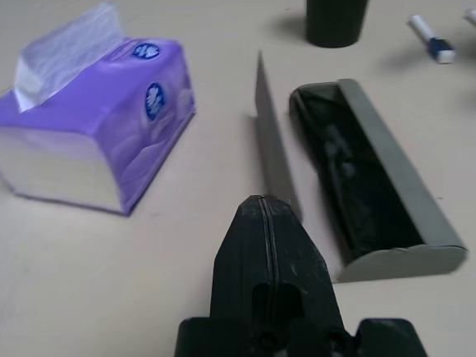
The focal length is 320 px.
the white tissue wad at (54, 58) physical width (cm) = 3.0
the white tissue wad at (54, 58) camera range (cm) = 19.2
